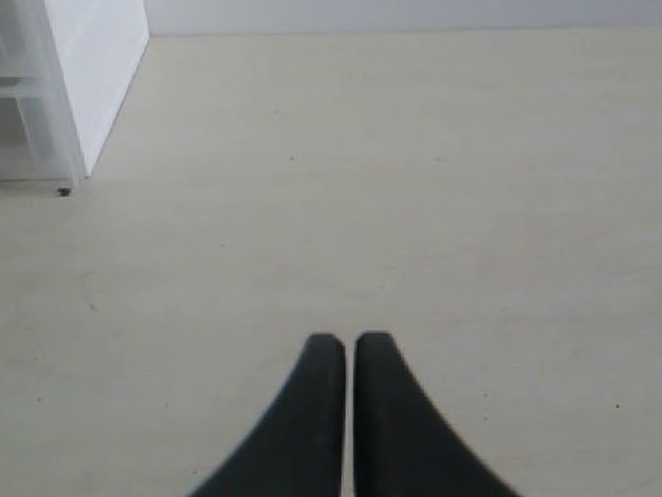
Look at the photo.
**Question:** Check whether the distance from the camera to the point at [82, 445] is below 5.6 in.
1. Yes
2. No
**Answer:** 2. No

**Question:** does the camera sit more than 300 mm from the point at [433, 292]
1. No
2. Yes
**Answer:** 2. Yes

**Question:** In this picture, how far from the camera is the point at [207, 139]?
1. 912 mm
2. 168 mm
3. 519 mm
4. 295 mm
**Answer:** 3. 519 mm

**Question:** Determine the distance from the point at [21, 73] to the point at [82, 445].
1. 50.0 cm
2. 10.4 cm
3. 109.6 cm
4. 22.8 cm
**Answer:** 4. 22.8 cm

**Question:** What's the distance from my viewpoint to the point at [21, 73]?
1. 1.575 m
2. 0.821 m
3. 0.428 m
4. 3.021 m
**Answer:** 3. 0.428 m

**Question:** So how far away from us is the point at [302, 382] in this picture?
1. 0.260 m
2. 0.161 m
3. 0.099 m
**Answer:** 3. 0.099 m

